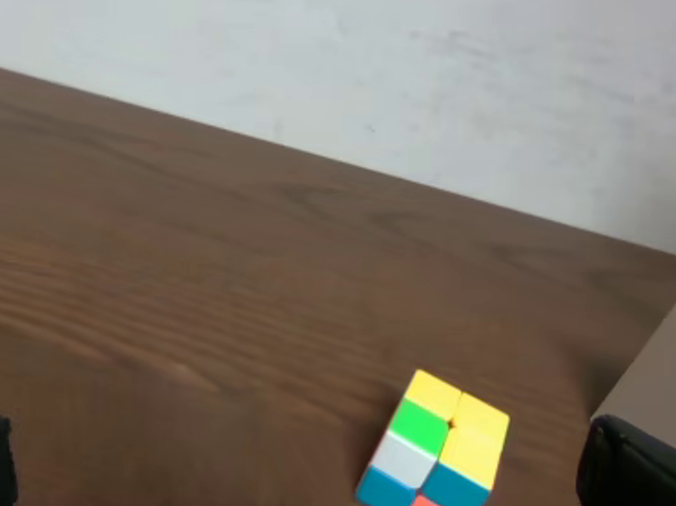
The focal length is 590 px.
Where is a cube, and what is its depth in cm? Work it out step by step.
Position in the image: (427, 481)
Edge pixels: (385, 434), (491, 490)
Size in pixels = √((491 - 385)² + (490 - 434)²) = 120 px
Real size ≈ 4.9 cm
Depth = focal length × real size / size in pixels = 590 × 4.9 / 120 = 24.1 cm
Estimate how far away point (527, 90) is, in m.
0.56
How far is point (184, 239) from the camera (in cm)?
43.8
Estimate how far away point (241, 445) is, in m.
0.30
